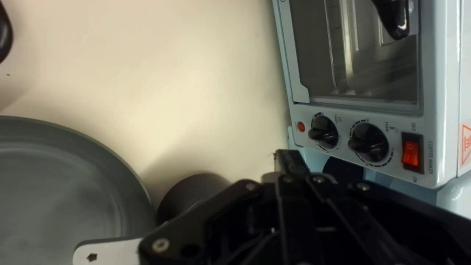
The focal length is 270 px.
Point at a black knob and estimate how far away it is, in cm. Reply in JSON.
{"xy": [322, 133], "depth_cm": 30.0}
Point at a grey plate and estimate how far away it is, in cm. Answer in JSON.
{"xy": [74, 198], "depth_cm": 27.4}
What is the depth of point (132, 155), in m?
0.299
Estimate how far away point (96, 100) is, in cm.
27.3
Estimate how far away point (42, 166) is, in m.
0.258
